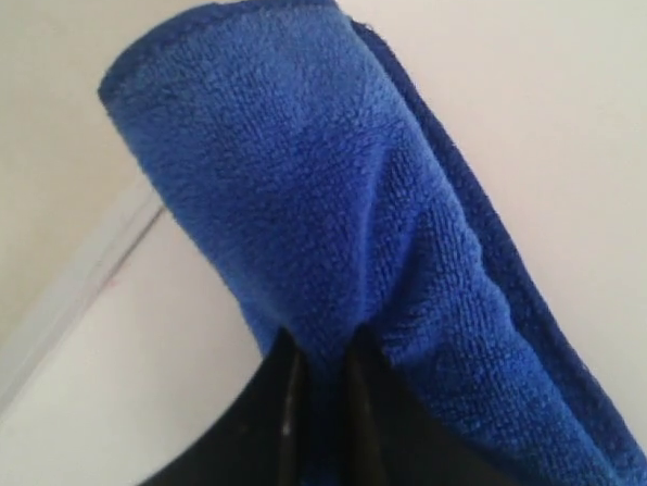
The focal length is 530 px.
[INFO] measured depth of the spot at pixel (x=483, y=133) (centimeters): 16
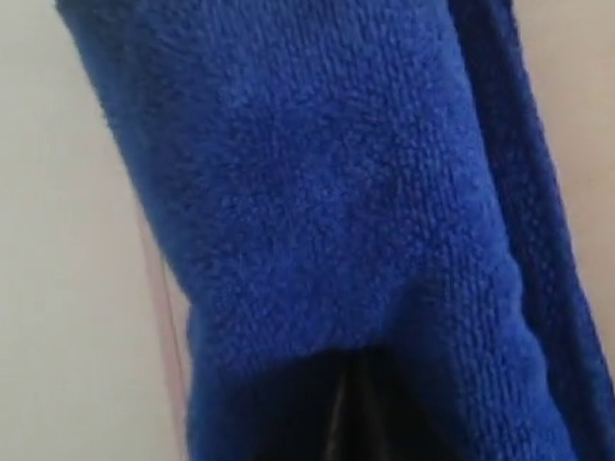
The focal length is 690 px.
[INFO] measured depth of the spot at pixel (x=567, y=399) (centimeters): 12
